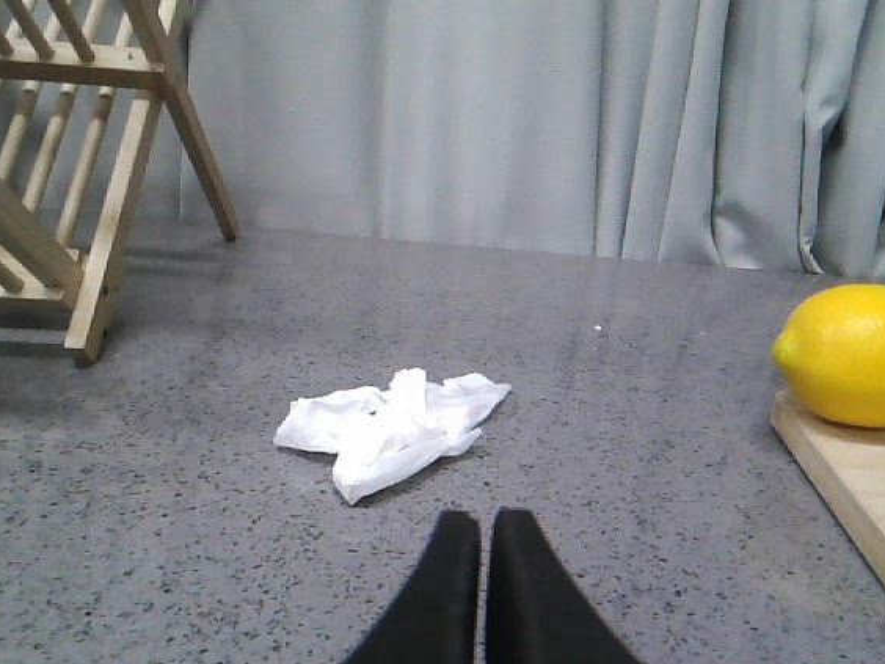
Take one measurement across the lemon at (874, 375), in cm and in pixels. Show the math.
Real size ≈ 6.3 cm
Edge pixels: (874, 284), (874, 427)
Size in pixels = 427 − 284 = 143 px
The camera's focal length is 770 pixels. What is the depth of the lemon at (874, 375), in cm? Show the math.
Depth = focal length × real size ÷ size in pixels = 770 × 6.3 ÷ 143 = 33.9 cm
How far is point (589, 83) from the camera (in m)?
0.664
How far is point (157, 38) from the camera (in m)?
0.448
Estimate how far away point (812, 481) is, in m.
0.341
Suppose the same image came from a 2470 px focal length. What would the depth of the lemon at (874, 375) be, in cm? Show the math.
Depth = focal length × real size ÷ size in pixels = 2470 × 6.3 ÷ 143 = 108.8 cm
